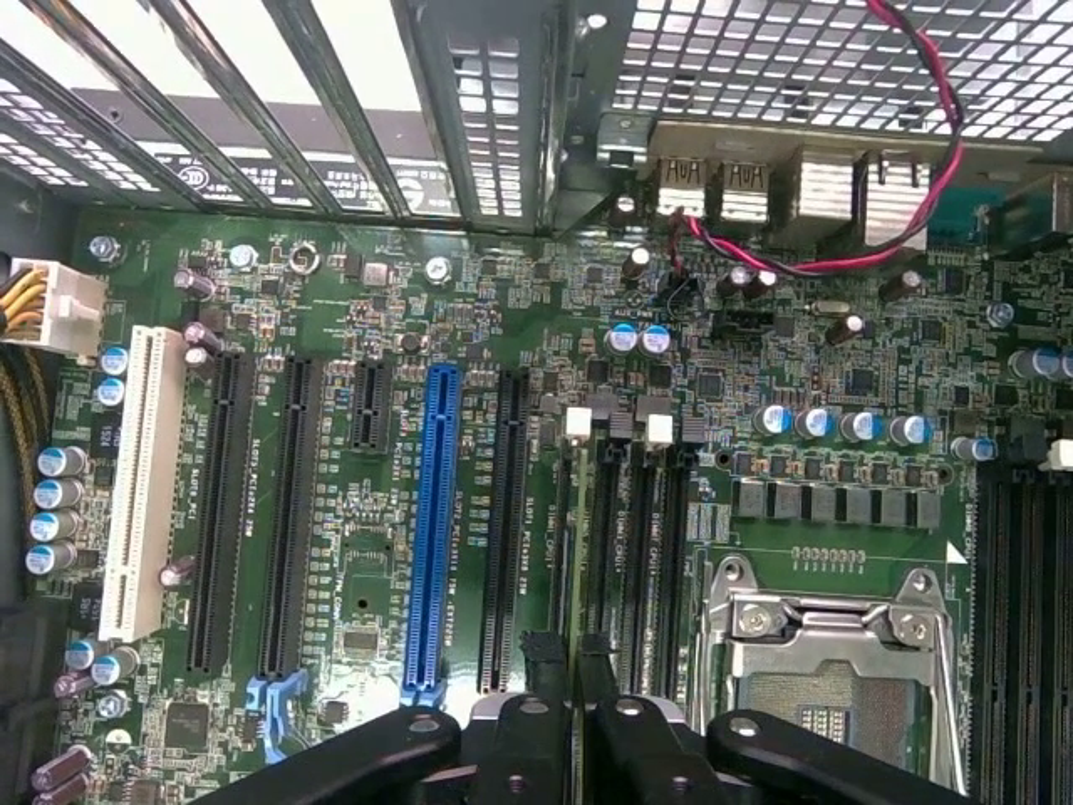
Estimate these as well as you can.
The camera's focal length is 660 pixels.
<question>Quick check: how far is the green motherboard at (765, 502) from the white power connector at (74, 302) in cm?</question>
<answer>20.2 cm</answer>
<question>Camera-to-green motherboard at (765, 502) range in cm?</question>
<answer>19.2 cm</answer>
